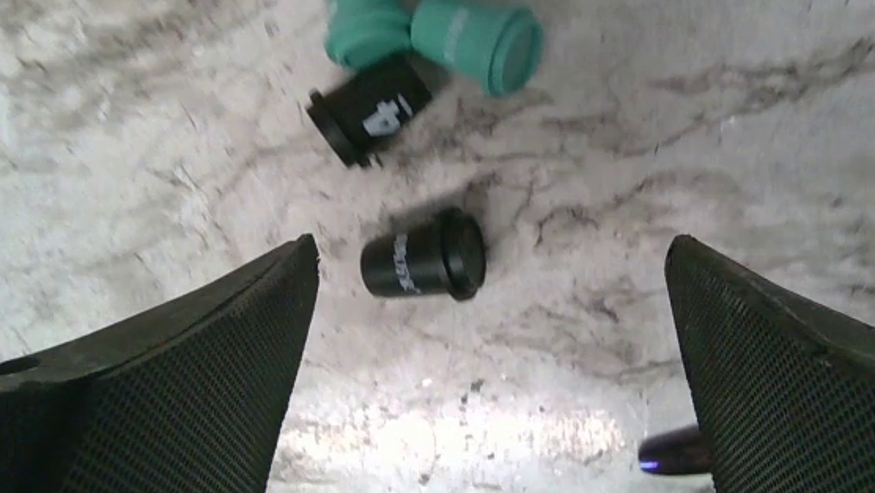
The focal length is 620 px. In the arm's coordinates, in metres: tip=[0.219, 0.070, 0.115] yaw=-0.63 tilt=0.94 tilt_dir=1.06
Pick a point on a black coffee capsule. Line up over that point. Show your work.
Black coffee capsule: at (436, 257)
Spot straight below the gripper: (530, 239)
Gap right in the image ≈ -0.031 m
Gap up in the image ≈ -0.005 m
Image right, in the arm's axes = (cos(yaw), sin(yaw)) = (cos(-0.63), sin(-0.63)) = (0.808, -0.589)
Image up, in the arm's axes = (-sin(yaw), cos(yaw)) = (0.589, 0.808)
Move = gap right × image right + gap up × image up = -0.031 × (0.808, -0.589) + (-0.005) × (0.589, 0.808) = (-0.028, 0.014) m
Goal = tip + move = (0.219, 0.070) + (-0.028, 0.014) = (0.191, 0.084) m
Distance to move = √((-0.028)² + 0.014²) = 0.031 m
Lined up to begin with (within 0.02 m)? 0.031 ≥ 0.02, so no
